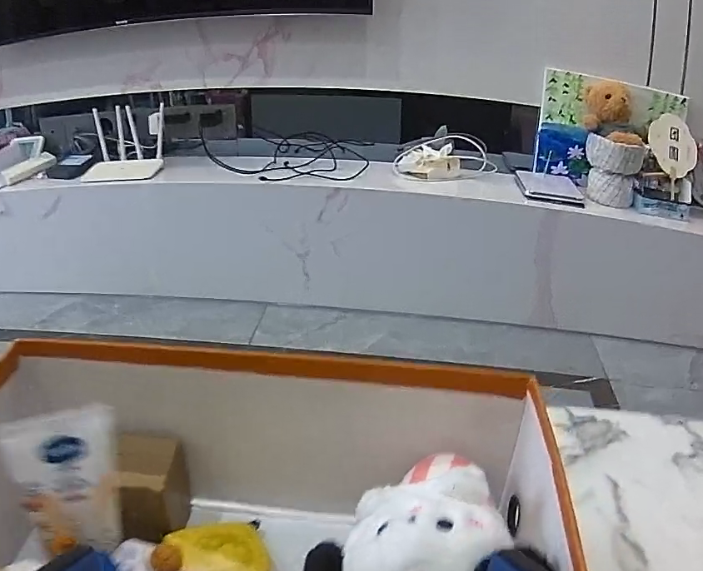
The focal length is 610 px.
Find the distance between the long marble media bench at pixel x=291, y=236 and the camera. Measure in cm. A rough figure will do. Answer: 142 centimetres.
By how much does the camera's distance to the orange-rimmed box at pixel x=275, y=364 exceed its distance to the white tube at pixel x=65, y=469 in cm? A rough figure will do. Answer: 5 centimetres.
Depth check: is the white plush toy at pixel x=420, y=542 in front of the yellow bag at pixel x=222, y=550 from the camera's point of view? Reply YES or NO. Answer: YES.
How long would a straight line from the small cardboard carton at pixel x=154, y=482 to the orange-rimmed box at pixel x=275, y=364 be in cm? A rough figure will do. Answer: 9 centimetres.
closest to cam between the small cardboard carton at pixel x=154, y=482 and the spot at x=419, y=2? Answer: The small cardboard carton at pixel x=154, y=482.
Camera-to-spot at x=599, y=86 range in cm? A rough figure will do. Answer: 137 centimetres.
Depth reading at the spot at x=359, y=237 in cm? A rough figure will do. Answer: 140 centimetres.
